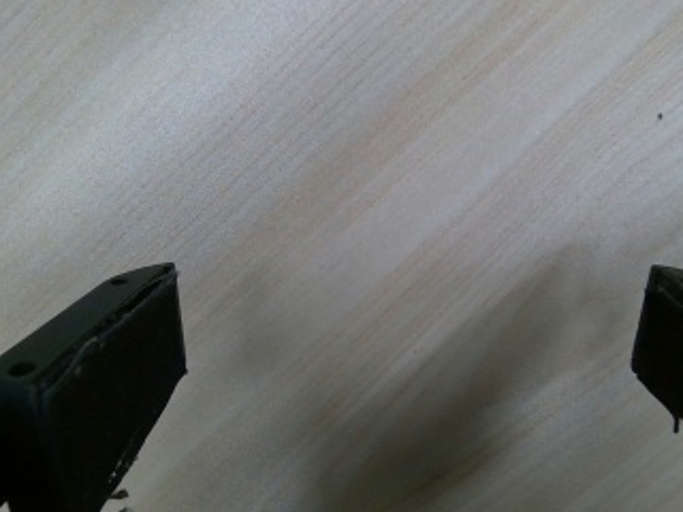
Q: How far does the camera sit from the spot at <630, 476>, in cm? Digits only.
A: 11.3
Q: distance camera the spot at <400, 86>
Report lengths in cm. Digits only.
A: 10.9
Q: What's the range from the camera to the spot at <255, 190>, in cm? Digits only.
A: 11.3
